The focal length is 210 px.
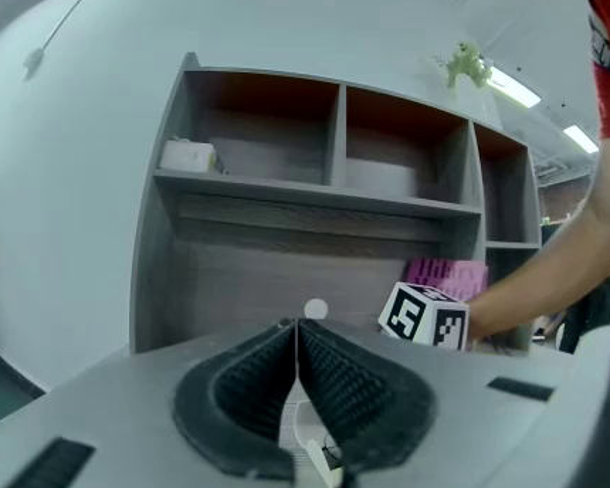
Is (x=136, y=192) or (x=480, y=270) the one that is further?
(x=136, y=192)

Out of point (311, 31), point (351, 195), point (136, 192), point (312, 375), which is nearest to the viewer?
point (312, 375)

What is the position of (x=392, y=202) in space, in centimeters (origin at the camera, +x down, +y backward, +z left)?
(-6.8, -34.5, -14.8)

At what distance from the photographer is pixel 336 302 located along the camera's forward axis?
46.0 centimetres

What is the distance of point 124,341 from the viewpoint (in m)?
0.398

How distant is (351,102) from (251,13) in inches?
20.49

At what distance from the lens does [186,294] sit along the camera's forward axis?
1.362 feet

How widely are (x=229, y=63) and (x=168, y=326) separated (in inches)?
26.32

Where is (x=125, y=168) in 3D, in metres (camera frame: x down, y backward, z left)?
(-0.170, -0.396, 0.435)

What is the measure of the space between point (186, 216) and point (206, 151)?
0.164 m

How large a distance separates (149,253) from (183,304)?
0.505ft

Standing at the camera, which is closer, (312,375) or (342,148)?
(312,375)

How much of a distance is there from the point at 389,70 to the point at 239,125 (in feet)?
1.564

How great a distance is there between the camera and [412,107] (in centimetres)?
36.4

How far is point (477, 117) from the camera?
16.35 inches

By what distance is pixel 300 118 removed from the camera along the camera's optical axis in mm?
436

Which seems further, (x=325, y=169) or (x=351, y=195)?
(x=325, y=169)

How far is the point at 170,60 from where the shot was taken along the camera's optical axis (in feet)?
1.327

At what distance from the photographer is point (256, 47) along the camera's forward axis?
0.435 metres

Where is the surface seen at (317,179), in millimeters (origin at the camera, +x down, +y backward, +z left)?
(-139, -448, -27)

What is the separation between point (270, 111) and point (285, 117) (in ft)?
0.129

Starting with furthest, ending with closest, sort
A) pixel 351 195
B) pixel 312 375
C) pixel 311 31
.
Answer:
pixel 311 31, pixel 351 195, pixel 312 375

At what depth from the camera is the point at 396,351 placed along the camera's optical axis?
75mm
